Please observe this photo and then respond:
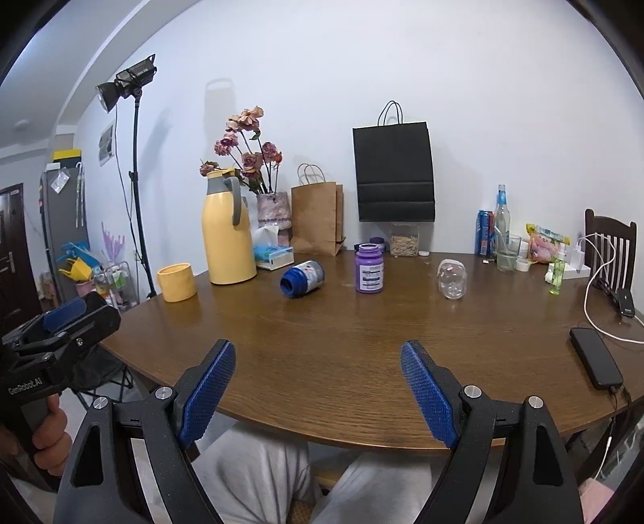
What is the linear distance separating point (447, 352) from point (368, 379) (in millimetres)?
125

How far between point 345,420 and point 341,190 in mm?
793

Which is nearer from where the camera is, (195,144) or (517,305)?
(517,305)

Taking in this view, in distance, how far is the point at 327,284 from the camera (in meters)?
0.600

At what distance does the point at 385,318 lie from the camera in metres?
0.420

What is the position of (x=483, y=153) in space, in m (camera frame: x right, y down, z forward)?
(0.604, -0.438, 0.673)

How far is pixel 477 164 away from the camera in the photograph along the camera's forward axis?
27.40 inches

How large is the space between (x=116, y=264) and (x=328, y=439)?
7.189ft

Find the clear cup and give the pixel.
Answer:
(452, 278)

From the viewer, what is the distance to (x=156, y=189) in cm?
122.4

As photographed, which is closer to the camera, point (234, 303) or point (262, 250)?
point (234, 303)

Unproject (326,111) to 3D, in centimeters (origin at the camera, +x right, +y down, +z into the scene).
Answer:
(3.2, -63.2, 81.3)

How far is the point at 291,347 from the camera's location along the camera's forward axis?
355mm

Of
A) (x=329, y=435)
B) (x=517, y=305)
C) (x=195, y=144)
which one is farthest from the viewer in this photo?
(x=195, y=144)

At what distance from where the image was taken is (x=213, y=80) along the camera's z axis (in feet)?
2.938

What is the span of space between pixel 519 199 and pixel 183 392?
1.058 meters

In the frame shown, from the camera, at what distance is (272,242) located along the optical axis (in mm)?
771

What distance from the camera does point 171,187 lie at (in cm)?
117.9
